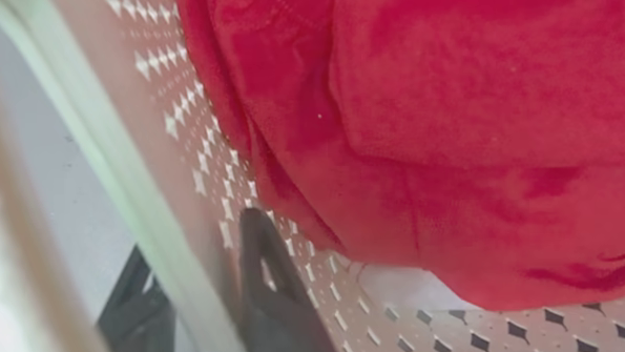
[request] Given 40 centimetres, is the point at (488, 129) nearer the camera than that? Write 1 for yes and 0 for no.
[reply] 1
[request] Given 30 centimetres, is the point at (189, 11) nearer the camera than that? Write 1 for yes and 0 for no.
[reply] 1
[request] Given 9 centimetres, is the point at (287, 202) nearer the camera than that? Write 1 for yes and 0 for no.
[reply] 0
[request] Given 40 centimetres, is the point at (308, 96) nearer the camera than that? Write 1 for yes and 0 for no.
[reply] 1
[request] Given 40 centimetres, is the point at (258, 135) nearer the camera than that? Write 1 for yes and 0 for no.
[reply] 1
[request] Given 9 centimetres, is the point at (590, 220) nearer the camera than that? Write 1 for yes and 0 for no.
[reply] 0
